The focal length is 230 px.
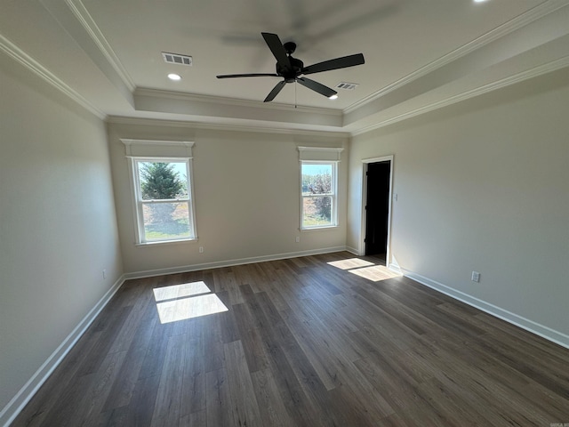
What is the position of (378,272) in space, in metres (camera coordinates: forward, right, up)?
(4.14, 1.71, -1.07)

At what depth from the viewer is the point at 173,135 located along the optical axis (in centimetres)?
393

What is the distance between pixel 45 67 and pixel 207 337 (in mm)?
2962

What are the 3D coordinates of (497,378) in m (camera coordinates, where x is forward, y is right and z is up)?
(1.87, 1.75, -1.35)

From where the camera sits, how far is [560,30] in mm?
1759

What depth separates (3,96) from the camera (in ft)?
5.49

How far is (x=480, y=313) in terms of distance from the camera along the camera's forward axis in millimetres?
2799

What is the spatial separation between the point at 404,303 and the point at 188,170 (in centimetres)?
402

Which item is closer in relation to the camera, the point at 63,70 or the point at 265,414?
the point at 265,414

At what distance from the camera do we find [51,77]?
2.18 meters

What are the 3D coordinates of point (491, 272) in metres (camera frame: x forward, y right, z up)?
(2.79, 2.53, -0.72)

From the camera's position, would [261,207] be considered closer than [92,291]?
No

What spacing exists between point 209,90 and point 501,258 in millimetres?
4361

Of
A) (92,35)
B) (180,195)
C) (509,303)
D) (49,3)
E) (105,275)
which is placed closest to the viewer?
(49,3)

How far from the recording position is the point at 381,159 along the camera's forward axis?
14.1ft

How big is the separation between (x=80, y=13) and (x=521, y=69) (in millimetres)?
3976

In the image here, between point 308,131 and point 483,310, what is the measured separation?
4.00 m

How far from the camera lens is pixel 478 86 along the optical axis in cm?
265

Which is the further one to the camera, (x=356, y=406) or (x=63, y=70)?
(x=63, y=70)

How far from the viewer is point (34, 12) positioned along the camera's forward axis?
143 centimetres

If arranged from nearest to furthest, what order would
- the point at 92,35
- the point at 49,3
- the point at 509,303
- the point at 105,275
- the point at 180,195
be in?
the point at 49,3, the point at 92,35, the point at 509,303, the point at 105,275, the point at 180,195

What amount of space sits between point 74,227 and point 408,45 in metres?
4.03

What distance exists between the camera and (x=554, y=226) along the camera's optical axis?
228 cm
